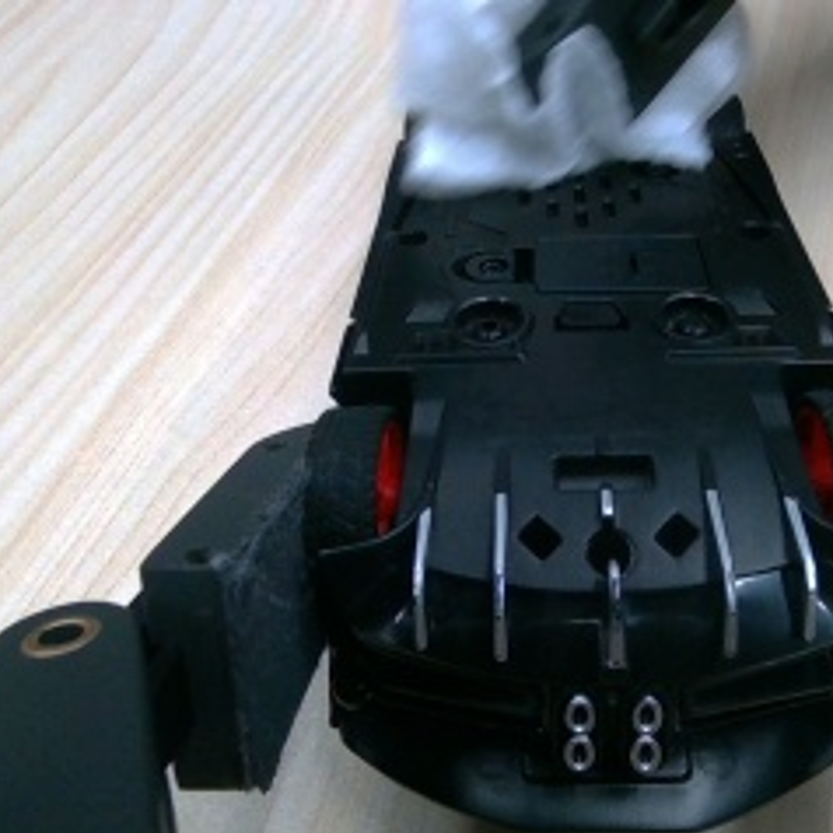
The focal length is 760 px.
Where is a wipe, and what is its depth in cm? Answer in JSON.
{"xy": [498, 138], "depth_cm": 11.0}
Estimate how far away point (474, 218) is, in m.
0.106
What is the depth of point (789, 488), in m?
0.073
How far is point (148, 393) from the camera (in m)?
0.148
